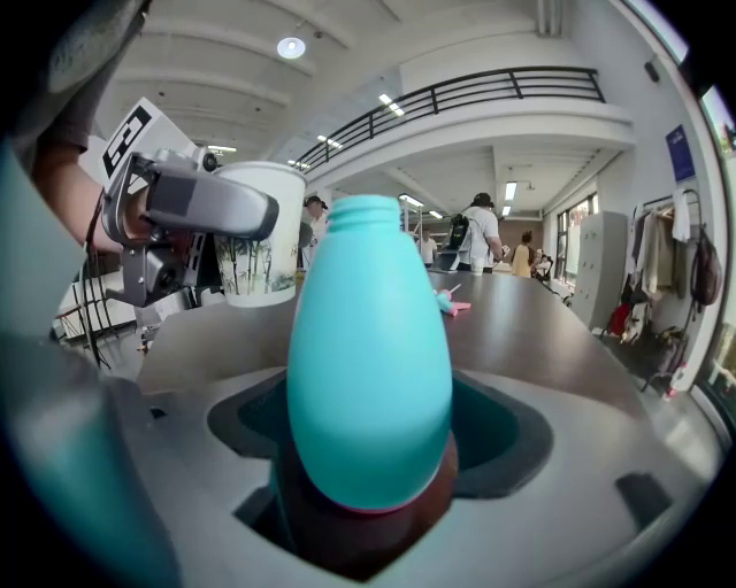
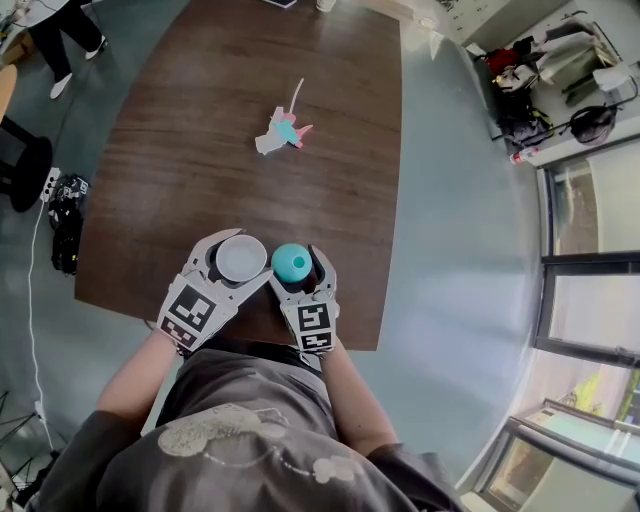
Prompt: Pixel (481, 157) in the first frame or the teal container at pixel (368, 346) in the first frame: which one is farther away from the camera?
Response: pixel (481, 157) in the first frame

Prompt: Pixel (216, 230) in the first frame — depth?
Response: 0.063 m

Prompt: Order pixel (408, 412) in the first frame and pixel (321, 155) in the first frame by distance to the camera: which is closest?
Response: pixel (408, 412) in the first frame

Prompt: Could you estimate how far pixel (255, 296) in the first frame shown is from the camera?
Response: 0.093 m

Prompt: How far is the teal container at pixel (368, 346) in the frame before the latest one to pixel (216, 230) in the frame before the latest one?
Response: 0.085 m

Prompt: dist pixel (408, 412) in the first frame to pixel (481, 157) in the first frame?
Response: 3.429 m

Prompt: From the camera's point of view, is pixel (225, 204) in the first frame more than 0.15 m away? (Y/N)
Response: N

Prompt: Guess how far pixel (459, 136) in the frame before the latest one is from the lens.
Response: 1.595 m

